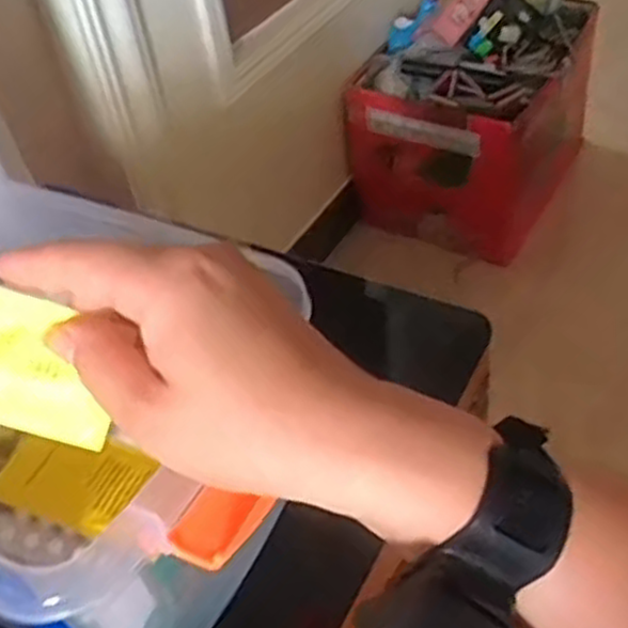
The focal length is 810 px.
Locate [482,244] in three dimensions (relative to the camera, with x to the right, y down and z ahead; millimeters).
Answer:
(274, -114, 1307)

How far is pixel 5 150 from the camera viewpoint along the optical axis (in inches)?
24.12

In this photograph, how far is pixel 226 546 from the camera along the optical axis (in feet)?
1.118

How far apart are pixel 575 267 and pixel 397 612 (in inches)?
43.55

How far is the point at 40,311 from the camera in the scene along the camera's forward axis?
1.003 feet

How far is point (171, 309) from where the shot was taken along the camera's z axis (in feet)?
0.843

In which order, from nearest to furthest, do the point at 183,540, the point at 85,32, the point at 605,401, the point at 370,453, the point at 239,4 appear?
the point at 370,453 → the point at 183,540 → the point at 85,32 → the point at 239,4 → the point at 605,401

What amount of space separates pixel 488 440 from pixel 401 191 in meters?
1.035

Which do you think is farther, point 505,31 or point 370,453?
point 505,31

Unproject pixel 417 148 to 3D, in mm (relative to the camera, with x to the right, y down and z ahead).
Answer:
(154, -247, 1199)

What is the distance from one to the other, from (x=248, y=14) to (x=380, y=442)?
936 mm

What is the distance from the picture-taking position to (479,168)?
118.4 cm

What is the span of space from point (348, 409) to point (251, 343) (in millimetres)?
39

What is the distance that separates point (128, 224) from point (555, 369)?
1.065m

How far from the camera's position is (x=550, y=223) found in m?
1.246

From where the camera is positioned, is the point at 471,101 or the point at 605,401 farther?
the point at 605,401

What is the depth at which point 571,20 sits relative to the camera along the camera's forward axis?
4.328 ft

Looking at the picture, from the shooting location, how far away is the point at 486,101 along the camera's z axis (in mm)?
1120

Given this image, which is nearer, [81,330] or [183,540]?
[81,330]

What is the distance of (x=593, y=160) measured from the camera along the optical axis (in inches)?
45.27

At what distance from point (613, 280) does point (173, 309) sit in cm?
113.6

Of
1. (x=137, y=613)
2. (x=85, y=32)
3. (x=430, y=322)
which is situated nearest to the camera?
(x=137, y=613)

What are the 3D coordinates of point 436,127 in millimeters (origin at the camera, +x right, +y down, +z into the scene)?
(176, -268, 1154)
